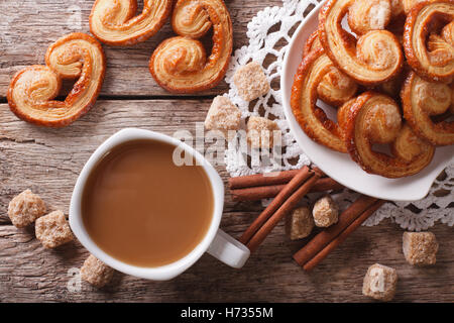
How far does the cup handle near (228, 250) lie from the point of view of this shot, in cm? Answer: 37.9 cm
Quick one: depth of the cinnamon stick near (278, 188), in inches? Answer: 16.3 in
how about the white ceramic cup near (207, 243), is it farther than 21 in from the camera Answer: No
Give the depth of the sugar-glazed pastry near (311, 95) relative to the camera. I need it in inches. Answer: 15.0 in
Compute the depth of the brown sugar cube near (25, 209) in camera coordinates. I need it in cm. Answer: 41.1 cm
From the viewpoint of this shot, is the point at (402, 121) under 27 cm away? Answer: No
